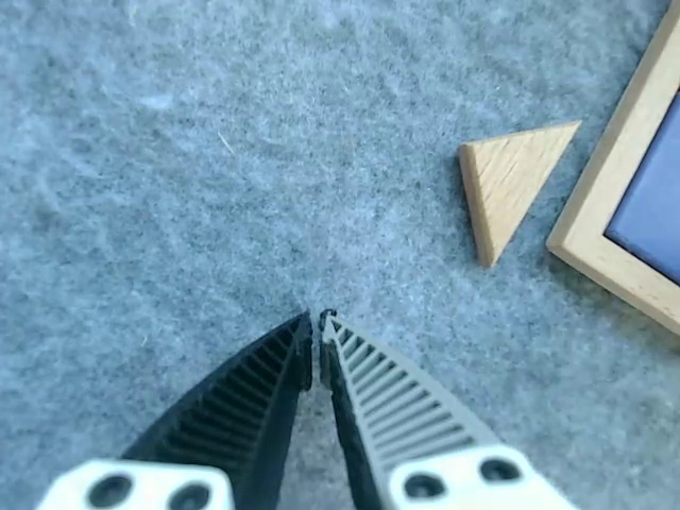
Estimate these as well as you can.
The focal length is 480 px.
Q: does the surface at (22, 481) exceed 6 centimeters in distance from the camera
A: Yep.
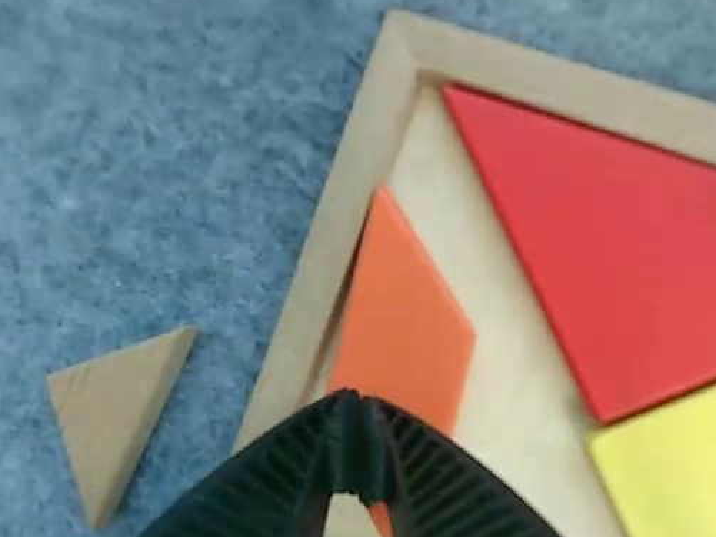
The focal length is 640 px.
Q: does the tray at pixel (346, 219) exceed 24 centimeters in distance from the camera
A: Nope.
